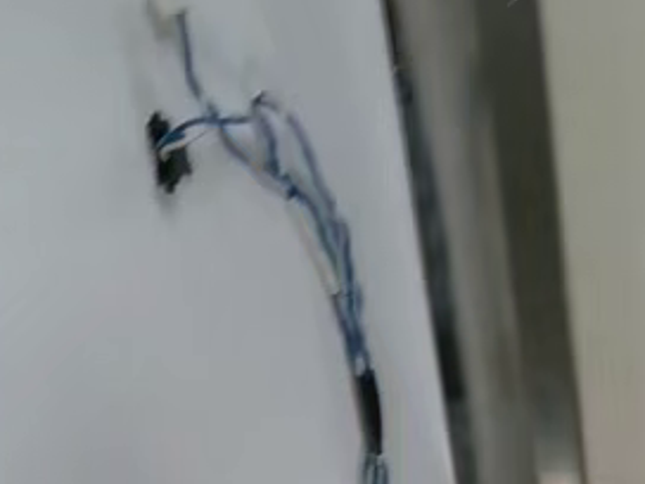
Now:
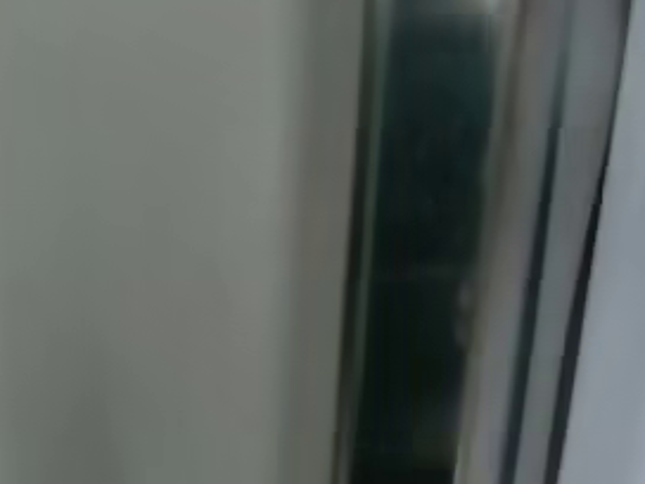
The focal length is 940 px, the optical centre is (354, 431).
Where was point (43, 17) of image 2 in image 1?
out of view
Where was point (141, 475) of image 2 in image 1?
out of view
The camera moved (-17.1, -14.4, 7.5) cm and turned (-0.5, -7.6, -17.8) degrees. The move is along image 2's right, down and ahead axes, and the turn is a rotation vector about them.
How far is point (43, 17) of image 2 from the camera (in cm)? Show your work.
In image 1: out of view, so can't triangulate
Depth ≈ 9.8 cm
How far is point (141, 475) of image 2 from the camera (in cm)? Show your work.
In image 1: out of view, so can't triangulate
Depth ≈ 11.6 cm
